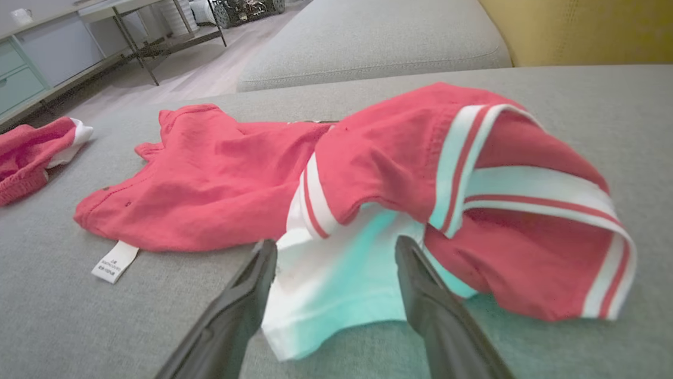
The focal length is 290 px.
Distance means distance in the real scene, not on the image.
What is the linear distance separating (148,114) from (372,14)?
1.721 feet

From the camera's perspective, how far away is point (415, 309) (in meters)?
0.080

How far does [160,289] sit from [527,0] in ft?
2.230

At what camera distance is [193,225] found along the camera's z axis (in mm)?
204

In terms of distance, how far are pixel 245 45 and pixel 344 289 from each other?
255.6 centimetres

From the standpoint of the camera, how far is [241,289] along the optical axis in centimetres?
8.1

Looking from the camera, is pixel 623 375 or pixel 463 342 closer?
pixel 463 342

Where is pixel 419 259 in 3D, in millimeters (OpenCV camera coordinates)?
(26, 22, 92)

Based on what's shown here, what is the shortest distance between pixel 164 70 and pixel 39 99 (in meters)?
0.795

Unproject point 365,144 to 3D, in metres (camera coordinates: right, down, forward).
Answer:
(0.012, -0.019, 0.127)

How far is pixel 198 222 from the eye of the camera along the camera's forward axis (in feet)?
0.664

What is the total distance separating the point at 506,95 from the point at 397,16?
460 mm

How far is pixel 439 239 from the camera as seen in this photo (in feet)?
0.463

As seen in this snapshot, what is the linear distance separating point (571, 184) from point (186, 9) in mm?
3793

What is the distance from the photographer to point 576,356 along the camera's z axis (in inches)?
4.98

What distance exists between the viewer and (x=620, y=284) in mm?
133

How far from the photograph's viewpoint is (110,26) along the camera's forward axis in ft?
7.322

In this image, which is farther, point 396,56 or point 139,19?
point 139,19

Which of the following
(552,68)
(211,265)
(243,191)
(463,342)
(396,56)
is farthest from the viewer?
(396,56)

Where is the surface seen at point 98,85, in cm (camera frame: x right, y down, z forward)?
(-186.6, -82.1, 231.4)

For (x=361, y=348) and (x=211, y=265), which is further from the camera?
(x=211, y=265)

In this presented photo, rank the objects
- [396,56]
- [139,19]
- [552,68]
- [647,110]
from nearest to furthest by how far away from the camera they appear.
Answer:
1. [647,110]
2. [552,68]
3. [396,56]
4. [139,19]

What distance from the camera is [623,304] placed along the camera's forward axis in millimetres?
137
